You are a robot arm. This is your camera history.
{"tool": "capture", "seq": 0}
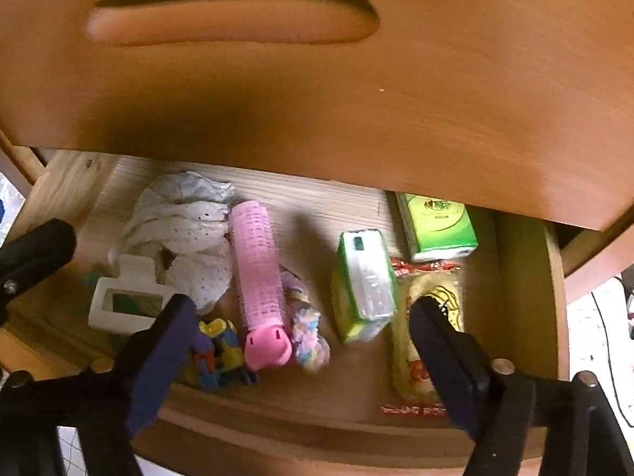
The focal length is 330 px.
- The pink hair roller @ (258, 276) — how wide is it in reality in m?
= 0.026
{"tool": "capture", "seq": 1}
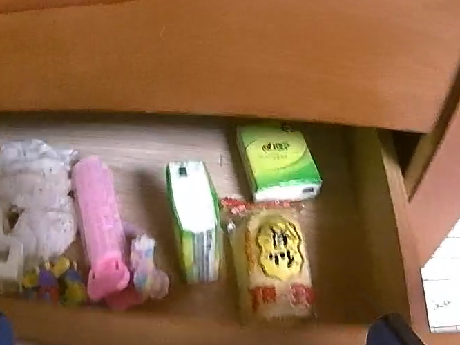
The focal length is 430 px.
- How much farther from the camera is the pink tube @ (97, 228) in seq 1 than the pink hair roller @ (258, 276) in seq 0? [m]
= 0.066
